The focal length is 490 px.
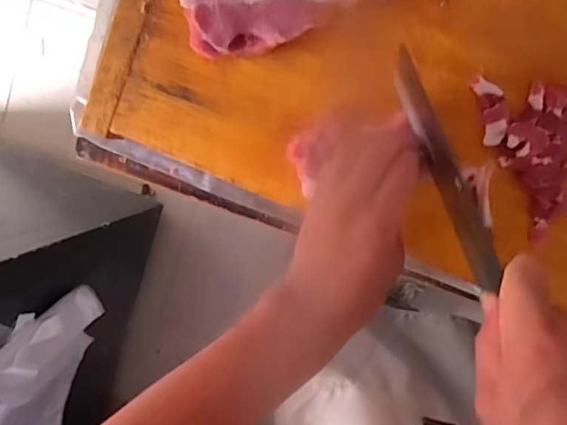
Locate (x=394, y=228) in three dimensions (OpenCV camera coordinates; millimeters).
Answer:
(77, 11, 337)

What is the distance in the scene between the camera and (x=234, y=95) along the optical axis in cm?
42.8

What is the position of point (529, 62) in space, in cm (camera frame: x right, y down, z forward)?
(19.9, -12.1, 38.6)

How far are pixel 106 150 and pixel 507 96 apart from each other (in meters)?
0.378

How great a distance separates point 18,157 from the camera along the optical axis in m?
1.439

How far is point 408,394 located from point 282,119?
302mm

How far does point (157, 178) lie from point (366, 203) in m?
0.246

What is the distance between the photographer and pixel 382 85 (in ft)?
1.352

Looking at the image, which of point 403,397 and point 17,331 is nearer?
point 403,397

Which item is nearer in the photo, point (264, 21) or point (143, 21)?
point (264, 21)

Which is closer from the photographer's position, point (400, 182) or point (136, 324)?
point (400, 182)

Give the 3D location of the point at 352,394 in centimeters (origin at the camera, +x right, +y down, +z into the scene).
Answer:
(6.7, 17.5, 47.8)

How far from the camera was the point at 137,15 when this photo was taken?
0.432 meters

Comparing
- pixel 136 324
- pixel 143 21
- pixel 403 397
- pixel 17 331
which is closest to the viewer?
pixel 143 21

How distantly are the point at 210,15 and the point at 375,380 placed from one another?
388 mm

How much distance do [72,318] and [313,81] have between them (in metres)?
0.701

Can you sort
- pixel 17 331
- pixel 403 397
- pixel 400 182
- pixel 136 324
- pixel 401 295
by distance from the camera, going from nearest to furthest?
pixel 400 182 → pixel 403 397 → pixel 17 331 → pixel 401 295 → pixel 136 324

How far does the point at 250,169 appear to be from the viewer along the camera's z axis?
0.435 metres

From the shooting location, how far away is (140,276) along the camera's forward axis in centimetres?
133.6

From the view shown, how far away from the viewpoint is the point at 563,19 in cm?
38.0

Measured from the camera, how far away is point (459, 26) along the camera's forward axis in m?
0.390

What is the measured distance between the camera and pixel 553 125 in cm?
37.3

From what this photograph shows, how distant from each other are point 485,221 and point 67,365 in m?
0.874
